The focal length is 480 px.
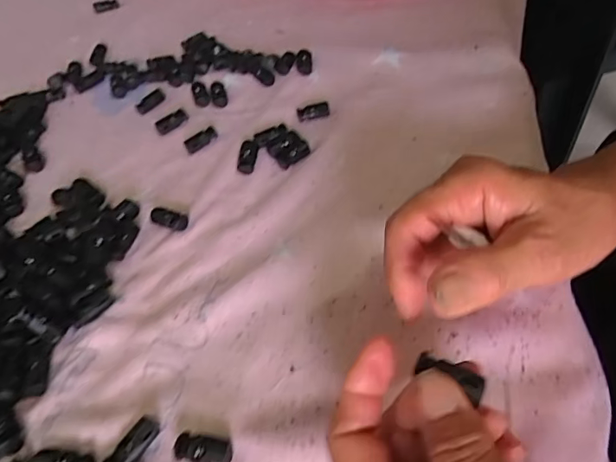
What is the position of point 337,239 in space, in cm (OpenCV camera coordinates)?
(2.1, 0.5, 31.6)

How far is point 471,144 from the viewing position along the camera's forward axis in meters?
0.353

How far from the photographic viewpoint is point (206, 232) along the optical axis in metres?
0.333

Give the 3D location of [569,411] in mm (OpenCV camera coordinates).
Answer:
(129, 88, 233)

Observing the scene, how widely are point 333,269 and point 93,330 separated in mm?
145

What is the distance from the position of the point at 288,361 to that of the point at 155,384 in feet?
0.237

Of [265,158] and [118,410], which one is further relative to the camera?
[265,158]

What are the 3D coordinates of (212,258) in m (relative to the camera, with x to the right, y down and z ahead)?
(-0.061, 0.017, 0.320)

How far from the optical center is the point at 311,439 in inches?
9.59

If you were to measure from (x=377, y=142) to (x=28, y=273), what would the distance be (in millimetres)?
248

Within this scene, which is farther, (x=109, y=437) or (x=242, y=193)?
(x=242, y=193)

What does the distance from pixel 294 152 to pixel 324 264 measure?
0.101 m

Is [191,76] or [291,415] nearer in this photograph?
[291,415]

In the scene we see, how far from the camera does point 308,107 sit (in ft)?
1.294

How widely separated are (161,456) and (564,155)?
70.8 cm

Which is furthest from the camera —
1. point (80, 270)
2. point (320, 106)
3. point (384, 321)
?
point (320, 106)

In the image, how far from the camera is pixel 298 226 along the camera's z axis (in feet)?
1.076

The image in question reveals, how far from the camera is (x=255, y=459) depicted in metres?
0.243

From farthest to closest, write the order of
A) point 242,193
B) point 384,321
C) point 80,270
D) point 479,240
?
point 242,193, point 80,270, point 384,321, point 479,240

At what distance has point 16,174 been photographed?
39.2 cm

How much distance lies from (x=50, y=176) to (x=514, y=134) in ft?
1.184

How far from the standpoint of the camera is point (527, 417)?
23.4cm

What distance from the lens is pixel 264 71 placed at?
16.65 inches
